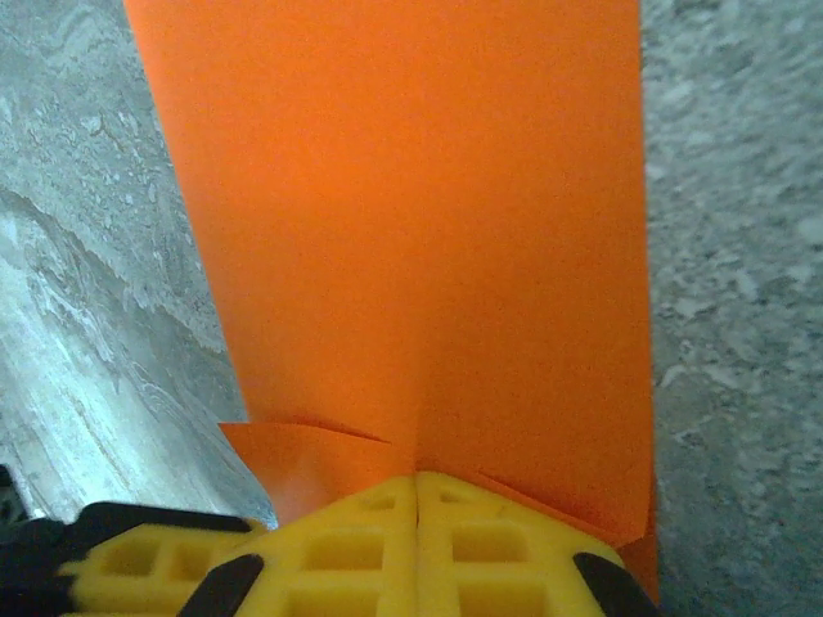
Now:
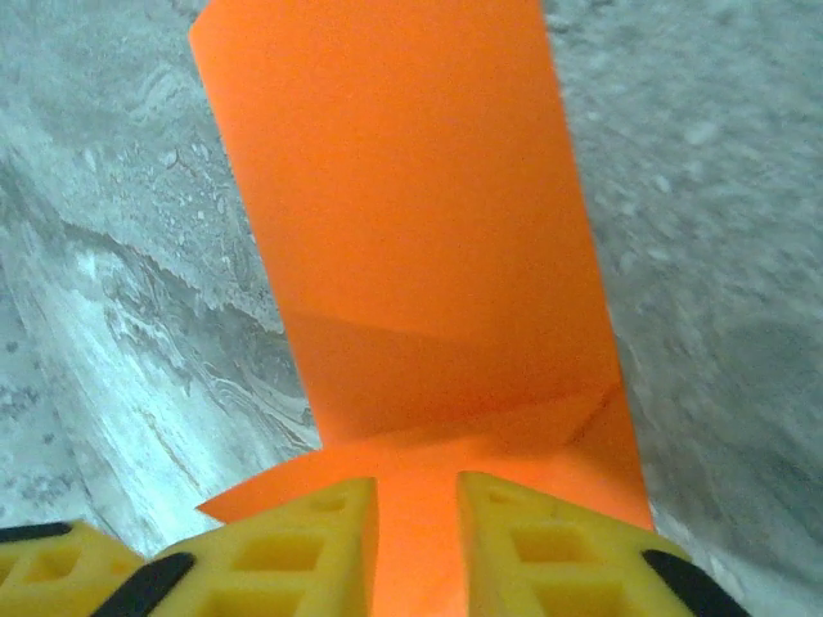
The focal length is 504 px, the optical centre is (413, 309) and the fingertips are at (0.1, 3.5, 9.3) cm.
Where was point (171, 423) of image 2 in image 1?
[100, 416]
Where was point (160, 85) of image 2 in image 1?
[80, 30]
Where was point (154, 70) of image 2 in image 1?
[73, 9]
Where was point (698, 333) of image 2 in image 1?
[762, 488]
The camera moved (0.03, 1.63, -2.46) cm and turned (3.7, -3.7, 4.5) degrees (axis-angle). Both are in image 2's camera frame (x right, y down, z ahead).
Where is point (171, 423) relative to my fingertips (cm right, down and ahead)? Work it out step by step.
Same point in image 1: (100, 416)
Lens distortion: small
Corrected for the turn = (100, 416) rotated by (-3.7, 3.7, -4.5) degrees = (149, 469)
Parallax in y = 469 - 423 = 46 px
Pixels from centre = 469 - 309 = 160 px
Depth = (focal length * move down - pixels from centre * move ahead) / parallax = (504 * 1.63 - 160 * (-2.46)) / 46 = (821.52 - (-393.6)) / 46 = 1215.12 / 46 = 26.4 cm
Right of the camera = (x - centre x) * depth / focal length = (171 - 413) * 26.4 / 504 = -12.7 cm
Down from the camera = (y - centre y) * depth / focal length = (423 - 309) * 26.4 / 504 = 6.0 cm
From the fingertips = (right, down, depth) - fingertips = (-12.7, 6.0, 26.4) - (0.1, 3.5, 9.3) = (-12.8, 2.5, 17.1) cm
Would closing now pinch that exact spot? no
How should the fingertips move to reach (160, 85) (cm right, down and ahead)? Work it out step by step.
Same point in image 1: (80, 30)
Lens distortion: small
Corrected for the turn = (80, 30) rotated by (-3.7, 3.7, -4.5) degrees = (116, 105)
Parallax in x = 116 - 160 = -44 px
Pixels from centre = 116 - 413 = -297 px
Depth = (focal length * move right - pixels from centre * move ahead) / parallax = (504 * 0.03 - (-297) * (-2.46)) / (-44) = (15.12 - 730.62) / (-44) = -715.5 / (-44) = 16.3 cm
Right of the camera = (x - centre x) * depth / focal length = (160 - 413) * 16.3 / 504 = -8.2 cm
Down from the camera = (y - centre y) * depth / focal length = (85 - 309) * 16.3 / 504 = -7.2 cm
From the fingertips = (right, down, depth) - fingertips = (-8.2, -7.2, 16.3) - (0.1, 3.5, 9.3) = (-8.3, -10.7, 7.0) cm
Would closing now pinch that exact spot? no
